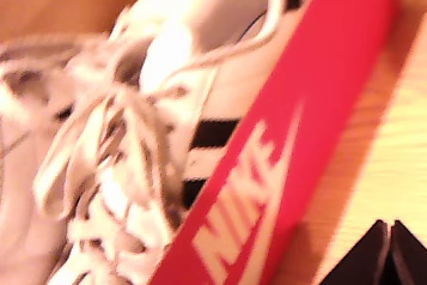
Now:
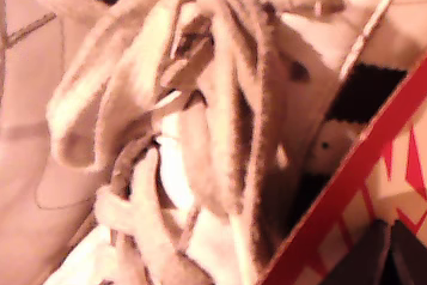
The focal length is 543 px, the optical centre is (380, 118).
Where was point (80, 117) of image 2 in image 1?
[55, 182]
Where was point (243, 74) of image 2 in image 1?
[143, 136]
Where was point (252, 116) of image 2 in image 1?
[152, 155]
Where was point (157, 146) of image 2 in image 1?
[100, 191]
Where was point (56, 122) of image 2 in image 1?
[40, 189]
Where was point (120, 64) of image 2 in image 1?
[76, 146]
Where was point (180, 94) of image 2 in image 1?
[110, 157]
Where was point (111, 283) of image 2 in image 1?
[85, 274]
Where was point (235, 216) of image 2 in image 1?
[152, 202]
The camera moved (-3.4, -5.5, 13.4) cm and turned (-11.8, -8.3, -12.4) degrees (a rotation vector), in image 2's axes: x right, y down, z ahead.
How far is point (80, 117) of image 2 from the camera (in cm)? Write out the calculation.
Same point in image 1: (55, 182)
Lens distortion: small
Without the rotation = (55, 182) rotated by (11.8, 8.3, 12.4) degrees = (157, 11)
Shift in y = 11 - 117 = -106 px
Pixels from centre = 11 - 118 = -107 px
Depth = (focal length * move down - pixels from centre * move ahead) / shift = (543 * (-5.5) - (-107) * 13.4) / (-106) = (-2986.5 - (-1433.8)) / (-106) = -1552.7 / (-106) = 14.6 cm
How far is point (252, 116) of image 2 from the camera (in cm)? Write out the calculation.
Same point in image 1: (152, 155)
Lens distortion: small
Without the rotation = (152, 155) rotated by (11.8, 8.3, 12.4) degrees = (246, 4)
Shift in y = 4 - 116 = -112 px
Pixels from centre = 4 - 118 = -114 px
Depth = (focal length * move down - pixels from centre * move ahead) / shift = (543 * (-5.5) - (-114) * 13.4) / (-112) = (-2986.5 - (-1527.6)) / (-112) = -1458.9 / (-112) = 13.0 cm
